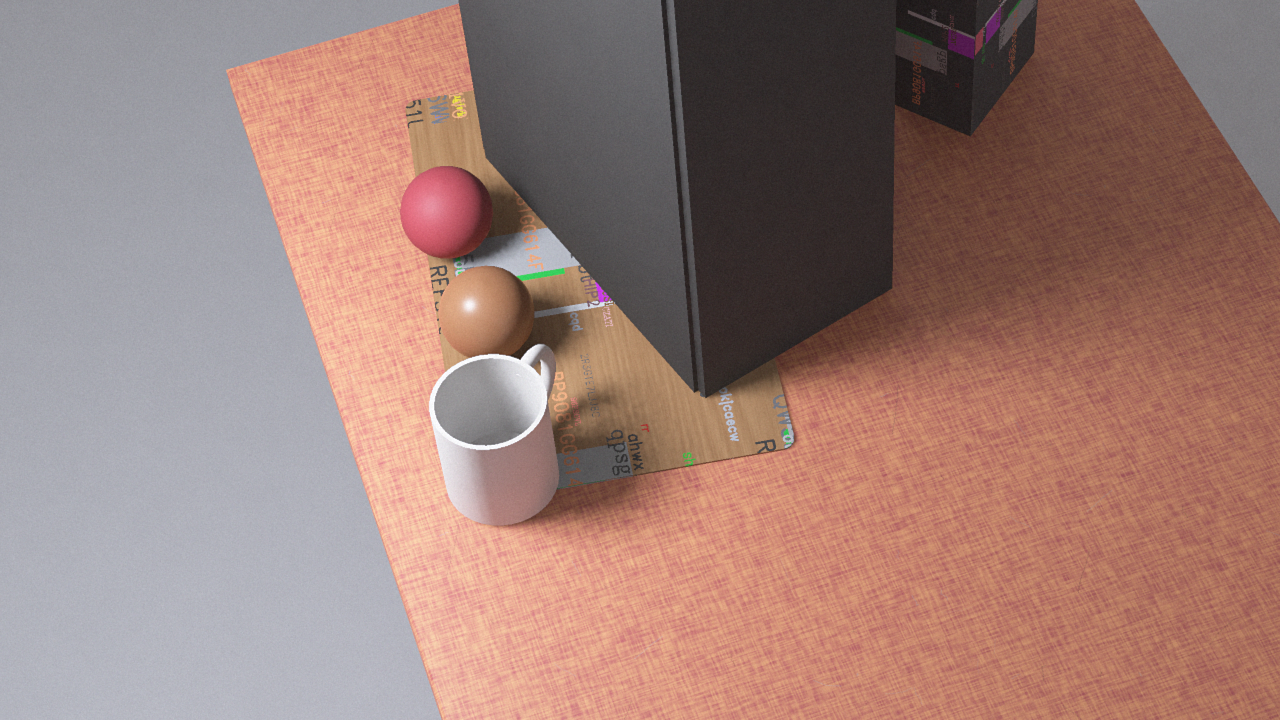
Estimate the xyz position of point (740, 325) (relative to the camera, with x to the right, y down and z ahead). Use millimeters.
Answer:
(68, -23, 1793)

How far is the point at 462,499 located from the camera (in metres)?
1.766

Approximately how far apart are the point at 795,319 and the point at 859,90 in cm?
20.2

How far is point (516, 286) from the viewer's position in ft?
5.993

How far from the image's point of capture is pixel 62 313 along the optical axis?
279.8 centimetres

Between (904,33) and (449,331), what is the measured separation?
0.400 m

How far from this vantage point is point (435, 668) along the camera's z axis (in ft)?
5.621

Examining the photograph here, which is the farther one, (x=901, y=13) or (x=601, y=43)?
(x=901, y=13)

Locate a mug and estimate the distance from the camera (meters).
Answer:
(495, 416), 1.802 meters

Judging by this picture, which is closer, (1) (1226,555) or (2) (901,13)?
(1) (1226,555)

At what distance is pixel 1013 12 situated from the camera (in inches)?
75.84

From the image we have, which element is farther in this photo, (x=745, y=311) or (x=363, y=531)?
(x=363, y=531)

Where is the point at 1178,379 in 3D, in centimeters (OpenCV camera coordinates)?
(36.9, 1.3, 181.3)

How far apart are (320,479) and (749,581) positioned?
98.8 cm

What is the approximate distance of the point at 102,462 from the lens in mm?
2676

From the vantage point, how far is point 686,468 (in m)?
1.796

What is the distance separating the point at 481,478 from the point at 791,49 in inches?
13.79

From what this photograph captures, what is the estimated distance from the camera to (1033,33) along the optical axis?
1.986 meters
